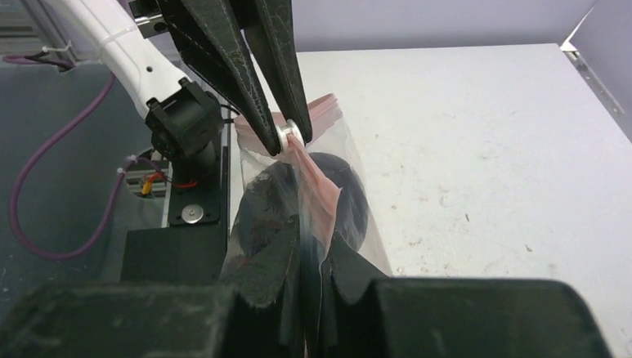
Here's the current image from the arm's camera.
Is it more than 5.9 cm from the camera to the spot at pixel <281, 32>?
yes
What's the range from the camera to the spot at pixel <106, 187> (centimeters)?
about 52.2 cm
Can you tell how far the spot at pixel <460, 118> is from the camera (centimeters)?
about 63.6 cm
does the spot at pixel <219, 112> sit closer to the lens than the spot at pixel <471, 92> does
yes
